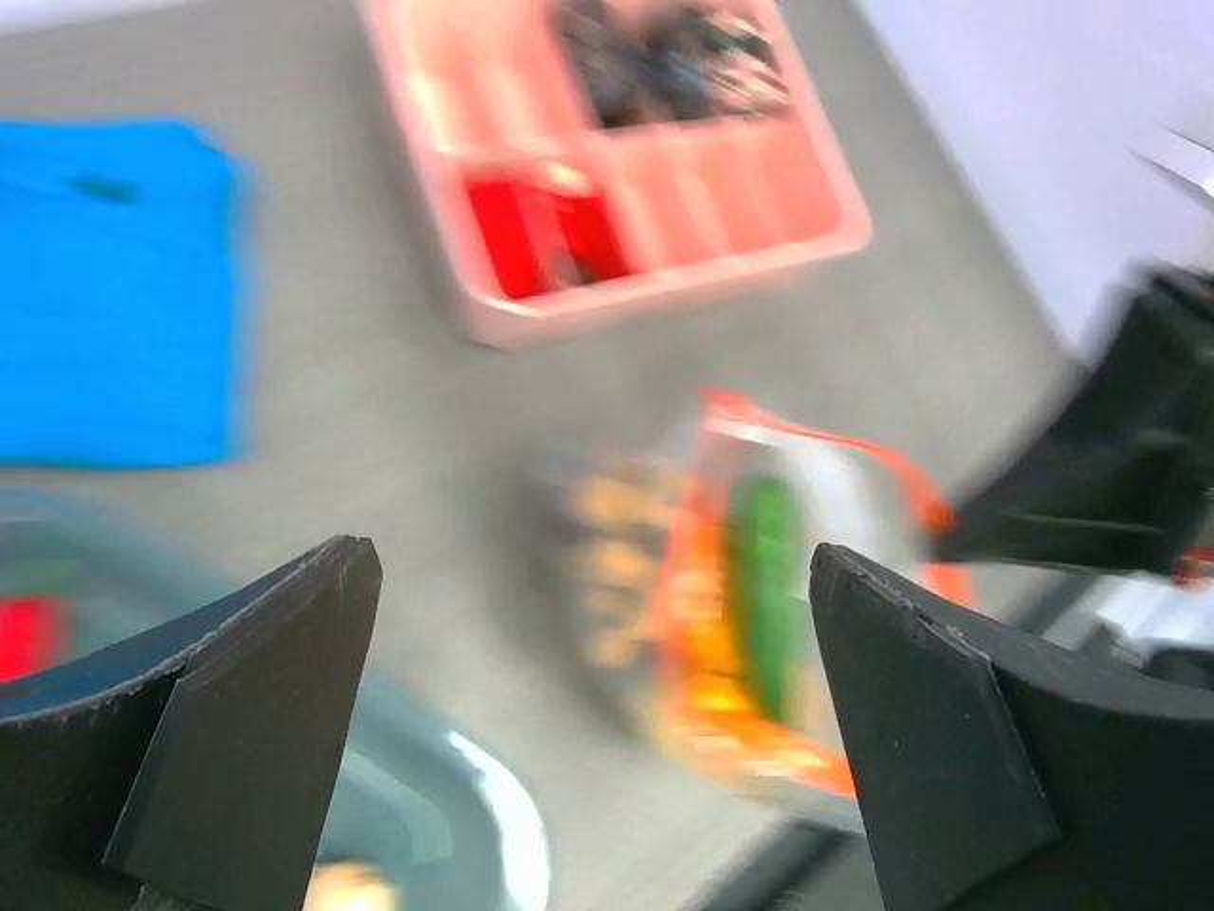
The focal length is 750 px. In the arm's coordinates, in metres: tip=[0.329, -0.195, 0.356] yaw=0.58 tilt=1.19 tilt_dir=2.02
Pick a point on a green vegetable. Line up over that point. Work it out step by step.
Green vegetable: at (765, 522)
Spot straight below the gripper: (423, 642)
Offset right in the image ≈ 0.145 m
Offset up in the image ≈ 0.051 m
Image right, in the arm's axes = (cos(yaw), sin(yaw)) = (cos(0.58), sin(0.58)) = (0.836, 0.548)
Image up, in the arm's axes = (-sin(yaw), cos(yaw)) = (-0.548, 0.836)
Move = offset right * image right + offset up * image up = 0.145 * (0.836, 0.548) + 0.051 * (-0.548, 0.836) = (0.093, 0.122) m
New position = tip + move = (0.329, -0.195) + (0.093, 0.122) = (0.422, -0.073) m
Distance to move = sqrt(0.093^2 + 0.122^2) = 0.153 m
Lined up to begin with (within 0.02 m)? 0.153 >= 0.02, so no
